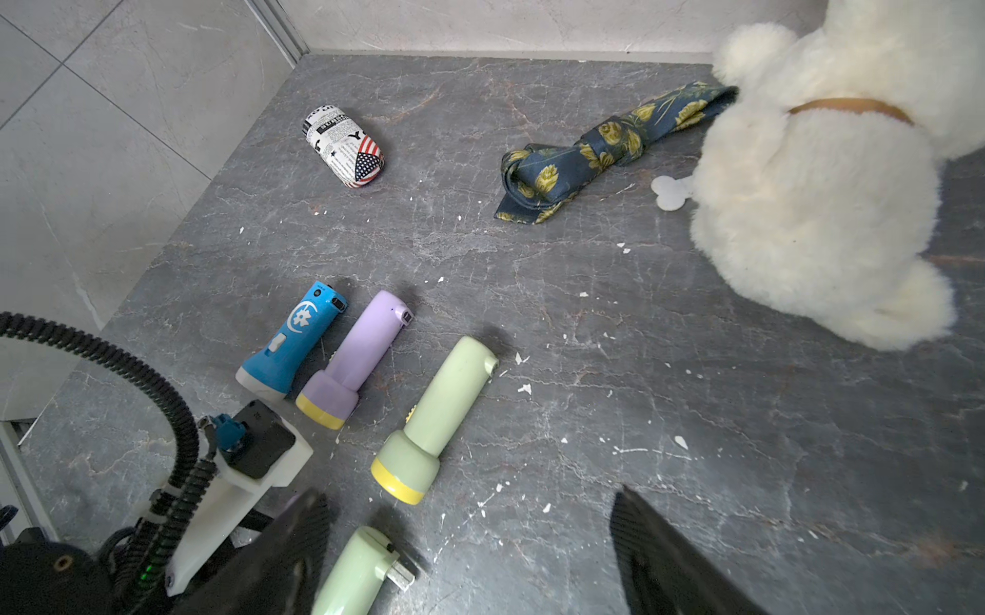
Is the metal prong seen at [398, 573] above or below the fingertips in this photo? below
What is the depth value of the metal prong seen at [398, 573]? 0.249 metres
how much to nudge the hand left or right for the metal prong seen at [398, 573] 0.056 metres left
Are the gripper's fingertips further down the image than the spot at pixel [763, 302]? yes
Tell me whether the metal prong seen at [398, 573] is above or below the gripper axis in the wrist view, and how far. 0.183 metres down
